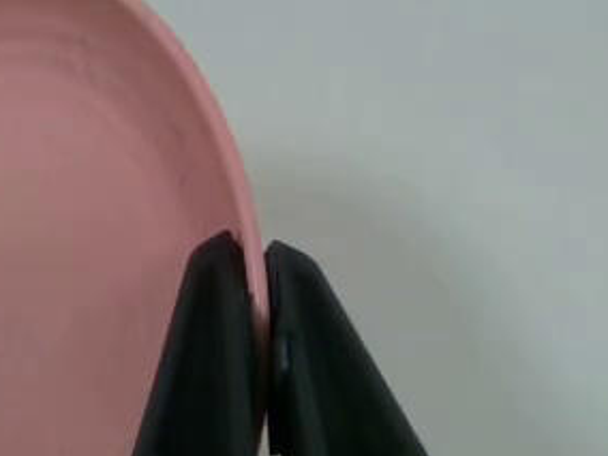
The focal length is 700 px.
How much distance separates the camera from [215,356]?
0.095 m

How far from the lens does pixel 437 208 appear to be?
266 millimetres

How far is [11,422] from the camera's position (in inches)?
5.82

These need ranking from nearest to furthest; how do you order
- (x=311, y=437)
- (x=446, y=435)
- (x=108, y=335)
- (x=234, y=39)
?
(x=311, y=437) < (x=108, y=335) < (x=446, y=435) < (x=234, y=39)

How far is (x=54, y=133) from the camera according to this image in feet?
0.495

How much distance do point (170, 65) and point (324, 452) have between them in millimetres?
79

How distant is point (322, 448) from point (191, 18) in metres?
0.270

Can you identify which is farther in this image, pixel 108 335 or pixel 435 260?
pixel 435 260

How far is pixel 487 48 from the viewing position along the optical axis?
30.7 cm

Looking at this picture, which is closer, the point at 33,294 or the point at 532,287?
the point at 33,294

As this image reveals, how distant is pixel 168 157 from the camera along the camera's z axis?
0.139 metres

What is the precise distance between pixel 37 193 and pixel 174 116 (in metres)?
0.040

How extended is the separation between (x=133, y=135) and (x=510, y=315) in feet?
0.502

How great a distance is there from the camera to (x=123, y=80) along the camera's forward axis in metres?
0.143

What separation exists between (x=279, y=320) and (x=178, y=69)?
0.052 meters

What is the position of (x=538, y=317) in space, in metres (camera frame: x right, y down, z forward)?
(0.077, 0.031, 0.244)

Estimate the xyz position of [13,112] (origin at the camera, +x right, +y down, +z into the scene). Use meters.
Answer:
(-0.067, -0.027, 0.155)

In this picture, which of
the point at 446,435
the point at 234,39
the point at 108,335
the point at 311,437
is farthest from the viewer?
the point at 234,39

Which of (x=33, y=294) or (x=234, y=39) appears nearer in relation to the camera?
(x=33, y=294)

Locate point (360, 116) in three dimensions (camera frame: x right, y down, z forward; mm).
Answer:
(21, -44, 289)

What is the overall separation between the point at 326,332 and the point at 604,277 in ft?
0.587

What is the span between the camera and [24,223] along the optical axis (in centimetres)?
15.2

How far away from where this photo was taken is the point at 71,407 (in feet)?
0.467
